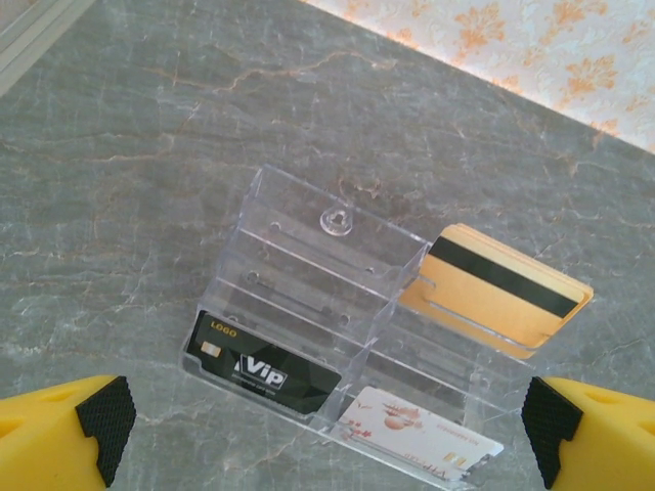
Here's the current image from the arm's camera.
Suppose the black card at (230, 353) and the tan-gold card at (515, 299) switched positions. On which side of the tan-gold card at (515, 299) would the black card at (230, 353) then be, left or right?
(A) left (B) right
(B) right
Keeping the tan-gold card at (515, 299) visible while masking the black card at (230, 353), from which side of the image should a card slide in: left or right?
(A) right (B) left
(B) left
